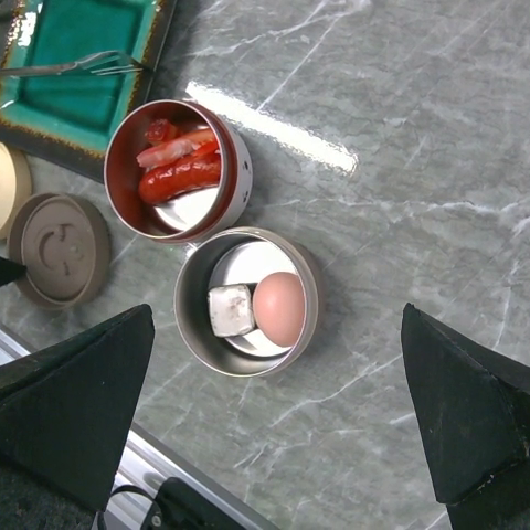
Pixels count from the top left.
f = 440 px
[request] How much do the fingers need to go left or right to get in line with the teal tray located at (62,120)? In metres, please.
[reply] 0.221 m left or so.
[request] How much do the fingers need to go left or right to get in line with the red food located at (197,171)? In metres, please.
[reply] 0.072 m left or so.
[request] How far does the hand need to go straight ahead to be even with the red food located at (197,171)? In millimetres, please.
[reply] About 203 mm.
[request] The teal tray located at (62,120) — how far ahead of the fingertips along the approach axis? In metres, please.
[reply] 0.295 m ahead.
